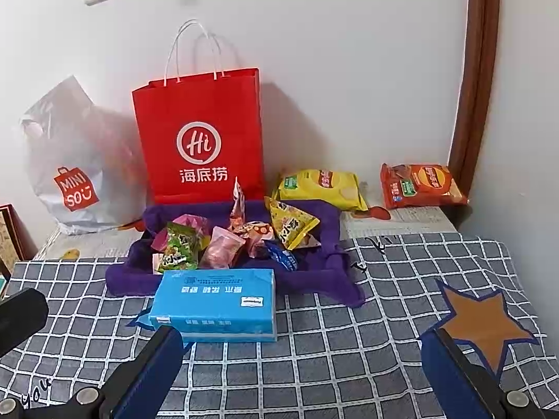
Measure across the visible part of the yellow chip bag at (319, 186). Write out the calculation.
Real span ~ 16.6 cm
Opposite edges: (280, 180), (361, 194)
Span in the image = sqrt((361 - 280)**2 + (194 - 180)**2) = 82 px
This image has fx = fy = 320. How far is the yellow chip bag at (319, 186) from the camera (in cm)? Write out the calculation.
Depth = focal length * real span / span in the image = 320 * 16.6 / 82 = 64.8 cm
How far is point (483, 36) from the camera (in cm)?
50.0
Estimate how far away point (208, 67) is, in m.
0.555
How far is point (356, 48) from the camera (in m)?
0.560
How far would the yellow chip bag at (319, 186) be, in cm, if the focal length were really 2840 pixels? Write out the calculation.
Depth = focal length * real span / span in the image = 2840 * 16.6 / 82 = 574.9 cm
